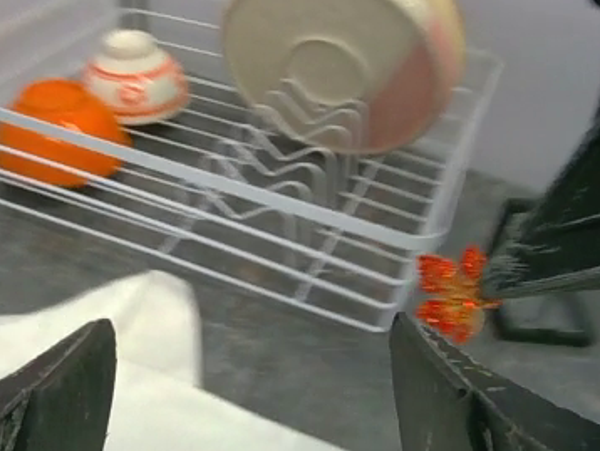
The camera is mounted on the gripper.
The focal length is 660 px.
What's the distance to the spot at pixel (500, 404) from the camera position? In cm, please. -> 9.7 centimetres.
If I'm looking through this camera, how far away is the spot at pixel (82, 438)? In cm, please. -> 11.8 centimetres.
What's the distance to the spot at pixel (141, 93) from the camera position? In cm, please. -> 61.7 centimetres.
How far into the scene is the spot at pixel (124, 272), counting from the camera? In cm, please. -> 49.3 centimetres.
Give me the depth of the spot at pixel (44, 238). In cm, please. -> 51.2 centimetres.
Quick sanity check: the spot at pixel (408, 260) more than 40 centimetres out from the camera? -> Yes.
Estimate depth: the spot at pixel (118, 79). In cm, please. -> 61.4 centimetres.
